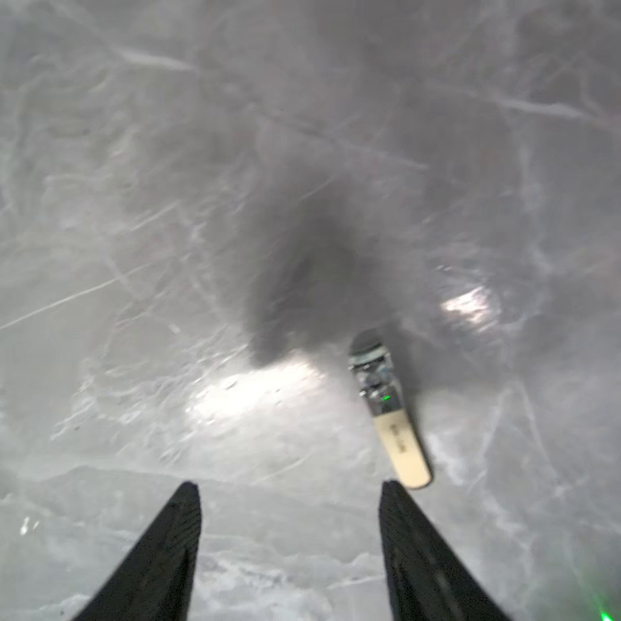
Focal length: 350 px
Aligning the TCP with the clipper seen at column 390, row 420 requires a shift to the right.
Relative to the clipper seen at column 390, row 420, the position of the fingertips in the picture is lower.
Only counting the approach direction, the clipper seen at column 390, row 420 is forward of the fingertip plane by 3.0 centimeters.
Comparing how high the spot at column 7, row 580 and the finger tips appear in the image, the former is lower.
